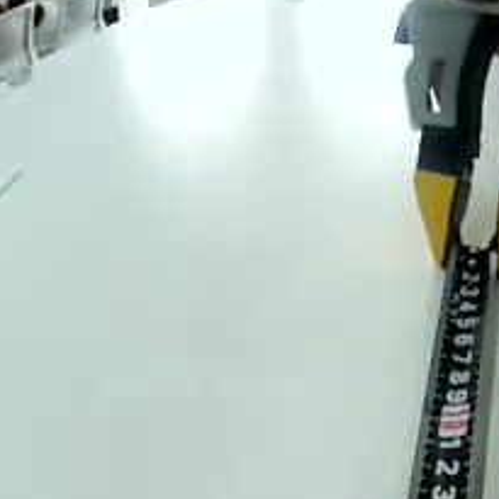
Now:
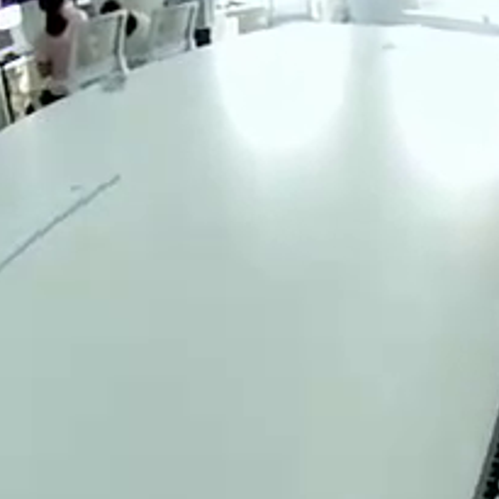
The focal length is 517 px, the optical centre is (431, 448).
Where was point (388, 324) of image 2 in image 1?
[309, 298]
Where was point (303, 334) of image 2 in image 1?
[220, 322]
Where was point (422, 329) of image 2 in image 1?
[347, 298]
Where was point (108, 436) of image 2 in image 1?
[34, 468]
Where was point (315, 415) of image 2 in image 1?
[240, 411]
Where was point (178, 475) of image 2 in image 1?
out of view
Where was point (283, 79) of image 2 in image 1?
[190, 48]
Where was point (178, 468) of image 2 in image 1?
[107, 493]
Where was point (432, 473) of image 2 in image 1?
[371, 460]
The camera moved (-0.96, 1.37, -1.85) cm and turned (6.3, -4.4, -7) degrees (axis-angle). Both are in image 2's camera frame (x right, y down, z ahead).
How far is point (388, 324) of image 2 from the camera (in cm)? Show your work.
In image 1: (309, 298)
Lens distortion: too large to triangulate
Estimated depth ≈ 27.0 cm
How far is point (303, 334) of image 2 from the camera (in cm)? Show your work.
In image 1: (220, 322)
Lens distortion: too large to triangulate
Estimated depth ≈ 25.9 cm
